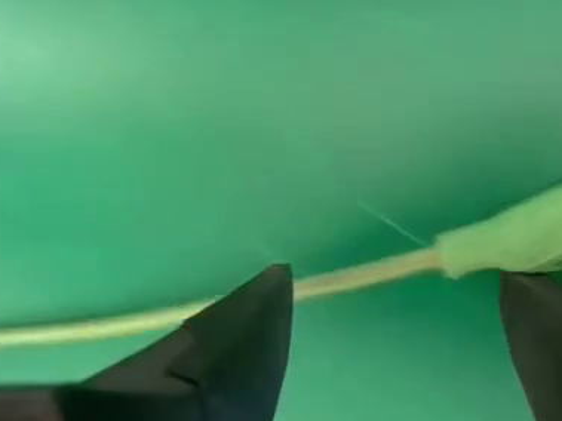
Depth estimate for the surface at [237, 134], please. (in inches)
5.6 inches
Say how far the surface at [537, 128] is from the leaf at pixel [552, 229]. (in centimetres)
2.4 centimetres
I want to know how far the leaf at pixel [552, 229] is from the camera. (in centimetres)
9.8 centimetres
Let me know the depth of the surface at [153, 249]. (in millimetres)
161 millimetres
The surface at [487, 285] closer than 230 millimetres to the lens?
yes
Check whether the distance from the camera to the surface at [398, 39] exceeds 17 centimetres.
no
